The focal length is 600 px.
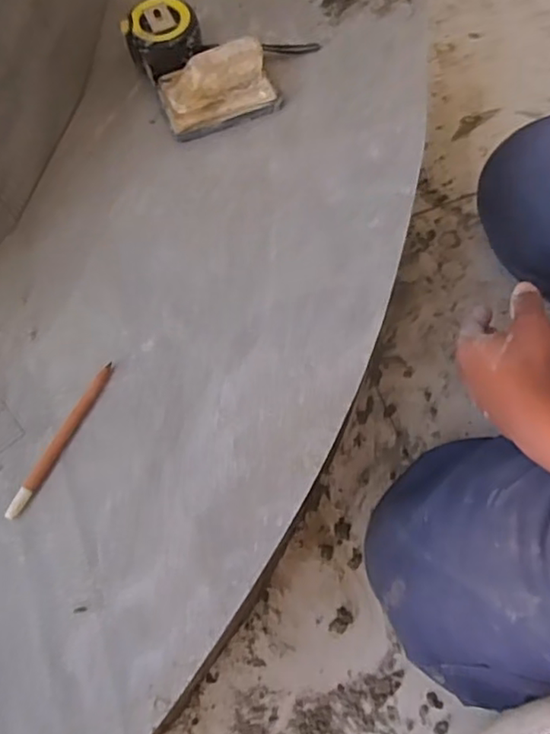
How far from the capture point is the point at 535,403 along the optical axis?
0.407 meters

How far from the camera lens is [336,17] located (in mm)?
599

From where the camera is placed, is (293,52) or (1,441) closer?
(1,441)

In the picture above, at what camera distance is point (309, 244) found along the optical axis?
517 millimetres

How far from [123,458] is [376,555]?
0.231 m

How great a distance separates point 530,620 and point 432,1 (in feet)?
2.694

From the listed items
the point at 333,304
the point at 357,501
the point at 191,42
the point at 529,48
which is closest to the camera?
the point at 333,304

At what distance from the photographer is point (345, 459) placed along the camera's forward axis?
0.640m

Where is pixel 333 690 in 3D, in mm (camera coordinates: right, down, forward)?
(54, 300, 566)

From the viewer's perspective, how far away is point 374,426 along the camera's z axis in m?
0.654

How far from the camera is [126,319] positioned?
0.488 metres

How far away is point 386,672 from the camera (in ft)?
1.867

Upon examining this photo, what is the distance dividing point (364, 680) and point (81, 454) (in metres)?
0.341

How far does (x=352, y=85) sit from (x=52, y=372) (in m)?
0.386

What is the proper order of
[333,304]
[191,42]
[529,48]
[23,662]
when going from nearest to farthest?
[23,662] < [333,304] < [191,42] < [529,48]

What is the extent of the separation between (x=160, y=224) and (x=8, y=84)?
161 millimetres

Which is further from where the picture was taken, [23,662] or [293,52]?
[293,52]

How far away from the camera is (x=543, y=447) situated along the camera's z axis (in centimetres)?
41.1

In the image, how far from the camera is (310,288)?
1.650ft

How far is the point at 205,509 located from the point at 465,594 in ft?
0.645

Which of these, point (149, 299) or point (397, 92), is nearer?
point (149, 299)

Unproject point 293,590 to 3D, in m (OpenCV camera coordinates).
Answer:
(0.018, 0.220, 0.597)

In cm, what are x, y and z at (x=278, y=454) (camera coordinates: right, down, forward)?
(0.2, 6.5, 44.8)
